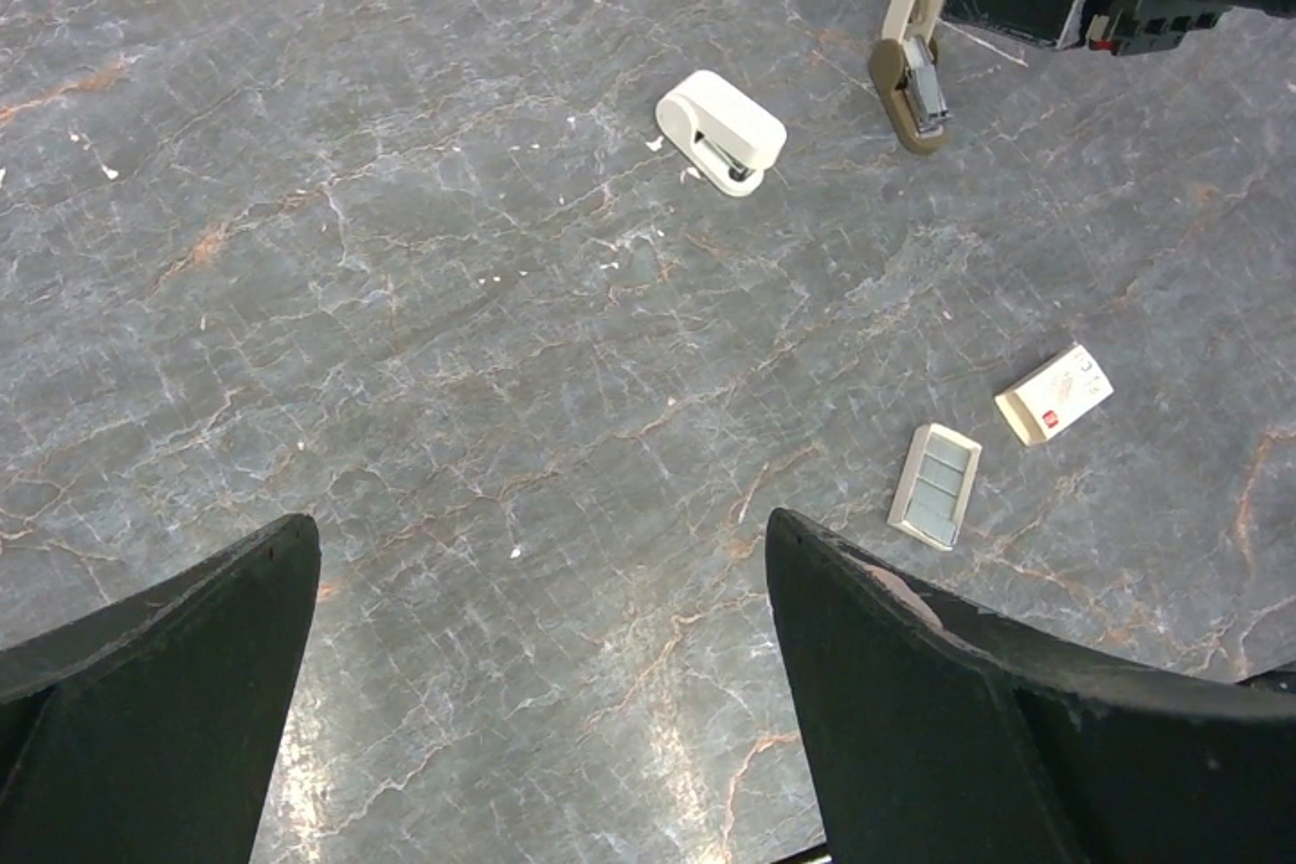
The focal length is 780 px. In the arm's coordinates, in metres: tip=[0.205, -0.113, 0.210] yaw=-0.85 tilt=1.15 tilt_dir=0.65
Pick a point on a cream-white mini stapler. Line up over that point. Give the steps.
Cream-white mini stapler: at (719, 126)
Spot straight below the gripper: (469, 594)
Offset right in the image: about 0.116 m
Offset up in the image: about 0.226 m
Image right, in the arm's axes = (cos(yaw), sin(yaw)) = (cos(-0.85), sin(-0.85)) = (0.660, -0.751)
Image up, in the arm's axes = (-sin(yaw), cos(yaw)) = (0.751, 0.660)
Move = offset right * image right + offset up * image up = 0.116 * (0.660, -0.751) + 0.226 * (0.751, 0.660) = (0.246, 0.062) m
Target = tip + move = (0.205, -0.113) + (0.246, 0.062) = (0.451, -0.051) m
Length of the move = sqrt(0.246^2 + 0.062^2) = 0.254 m
Lined up to begin with (within 0.02 m)? 0.254 >= 0.02, so no
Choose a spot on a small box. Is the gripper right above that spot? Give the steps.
Small box: at (1059, 395)
Spot straight below the gripper: (469, 594)
Offset right in the image: about 0.302 m
Offset up in the image: about 0.102 m
Image right, in the arm's axes = (cos(yaw), sin(yaw)) = (cos(-0.85), sin(-0.85)) = (0.660, -0.751)
Image up, in the arm's axes = (-sin(yaw), cos(yaw)) = (0.751, 0.660)
Move = offset right * image right + offset up * image up = 0.302 * (0.660, -0.751) + 0.102 * (0.751, 0.660) = (0.276, -0.159) m
Target = tip + move = (0.205, -0.113) + (0.276, -0.159) = (0.481, -0.272) m
Length of the move = sqrt(0.276^2 + (-0.159)^2) = 0.319 m
Lined up (within 0.02 m)? 0.319 >= 0.02, so no
